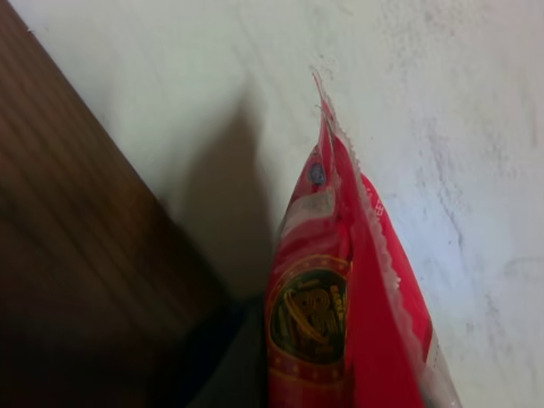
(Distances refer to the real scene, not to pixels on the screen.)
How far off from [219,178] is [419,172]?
0.10 meters

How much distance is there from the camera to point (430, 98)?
5.98 inches

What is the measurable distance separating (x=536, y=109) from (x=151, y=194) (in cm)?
18.8

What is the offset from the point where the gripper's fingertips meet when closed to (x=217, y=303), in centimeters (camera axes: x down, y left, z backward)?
(2.5, 3.9, -12.8)

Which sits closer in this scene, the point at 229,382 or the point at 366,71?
the point at 229,382

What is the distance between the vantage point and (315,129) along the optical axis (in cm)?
17.0

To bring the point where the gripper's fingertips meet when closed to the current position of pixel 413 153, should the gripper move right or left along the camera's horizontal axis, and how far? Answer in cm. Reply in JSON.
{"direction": "right", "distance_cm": 5.8}

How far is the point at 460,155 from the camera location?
6.36 inches

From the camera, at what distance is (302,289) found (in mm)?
85

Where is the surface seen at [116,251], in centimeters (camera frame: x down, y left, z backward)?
(2.1, 7.0, -17.2)

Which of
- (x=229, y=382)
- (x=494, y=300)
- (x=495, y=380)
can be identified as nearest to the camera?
(x=229, y=382)

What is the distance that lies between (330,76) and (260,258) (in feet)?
0.36

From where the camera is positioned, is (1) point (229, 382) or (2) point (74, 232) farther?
(2) point (74, 232)

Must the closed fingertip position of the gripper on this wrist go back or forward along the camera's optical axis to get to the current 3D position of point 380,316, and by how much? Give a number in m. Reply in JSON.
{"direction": "back", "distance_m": 0.023}

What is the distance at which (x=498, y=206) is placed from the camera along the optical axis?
0.559 feet

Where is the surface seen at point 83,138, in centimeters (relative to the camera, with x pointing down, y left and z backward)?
(-3.0, 8.7, -17.5)

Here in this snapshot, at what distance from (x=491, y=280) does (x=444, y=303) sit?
0.03 metres

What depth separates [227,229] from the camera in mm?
211

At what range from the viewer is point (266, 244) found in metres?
0.21

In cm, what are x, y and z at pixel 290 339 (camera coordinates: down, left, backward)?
(2.9, -0.4, -8.0)

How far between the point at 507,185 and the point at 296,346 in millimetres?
140

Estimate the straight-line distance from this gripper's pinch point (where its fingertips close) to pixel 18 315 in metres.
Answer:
0.10

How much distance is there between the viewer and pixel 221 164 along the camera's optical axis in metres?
0.19

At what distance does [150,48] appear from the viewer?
0.17 meters

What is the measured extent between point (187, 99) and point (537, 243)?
0.614 ft

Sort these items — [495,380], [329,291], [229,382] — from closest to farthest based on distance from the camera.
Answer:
[229,382] < [329,291] < [495,380]
